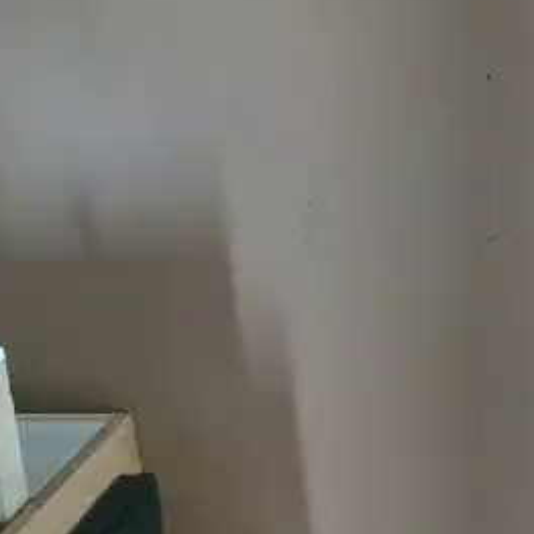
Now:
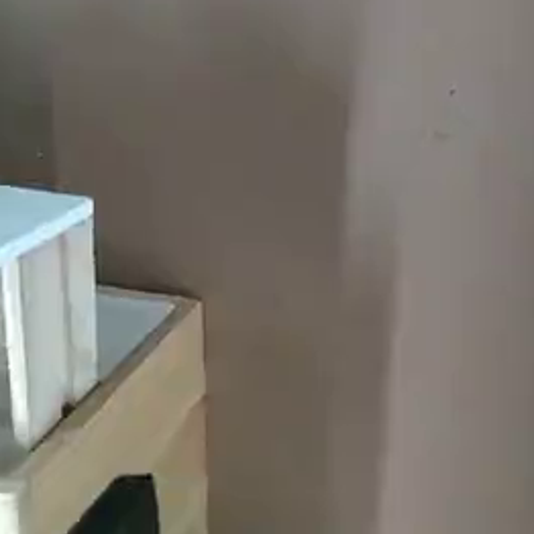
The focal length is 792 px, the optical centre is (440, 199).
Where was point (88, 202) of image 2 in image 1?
out of view
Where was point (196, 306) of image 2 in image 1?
[126, 419]
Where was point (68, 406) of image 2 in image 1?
[0, 524]
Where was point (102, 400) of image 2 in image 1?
[33, 512]
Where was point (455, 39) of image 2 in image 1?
[300, 161]
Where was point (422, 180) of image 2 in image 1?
[296, 282]
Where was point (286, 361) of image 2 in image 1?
[211, 457]
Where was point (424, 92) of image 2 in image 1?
[283, 208]
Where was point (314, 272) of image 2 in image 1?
[221, 374]
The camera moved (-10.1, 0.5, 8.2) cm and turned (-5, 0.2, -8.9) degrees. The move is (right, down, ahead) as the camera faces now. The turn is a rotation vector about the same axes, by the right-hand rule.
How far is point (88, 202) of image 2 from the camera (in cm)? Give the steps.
In image 1: out of view, so can't triangulate
Depth by eye ≈ 40.7 cm
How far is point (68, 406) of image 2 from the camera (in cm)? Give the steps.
In image 1: (0, 524)
Lens distortion: too large to triangulate
Depth by eye ≈ 41.3 cm
